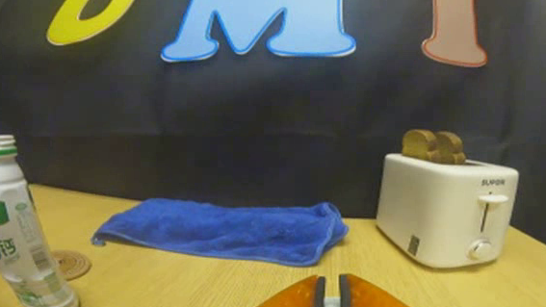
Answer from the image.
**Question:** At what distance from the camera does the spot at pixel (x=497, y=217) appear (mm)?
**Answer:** It's roughly 286 mm from the lens.

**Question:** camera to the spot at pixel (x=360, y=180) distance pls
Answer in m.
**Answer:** 0.557 m, roughly.

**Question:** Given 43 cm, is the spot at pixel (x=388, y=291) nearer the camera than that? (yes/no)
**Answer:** yes

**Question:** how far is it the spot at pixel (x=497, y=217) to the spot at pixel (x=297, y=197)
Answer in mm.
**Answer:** Straight line: 370 mm.

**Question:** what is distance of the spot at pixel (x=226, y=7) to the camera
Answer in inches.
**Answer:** It's 21.8 in away.

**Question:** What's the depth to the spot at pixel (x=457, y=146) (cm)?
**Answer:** Approximately 37.2 cm.

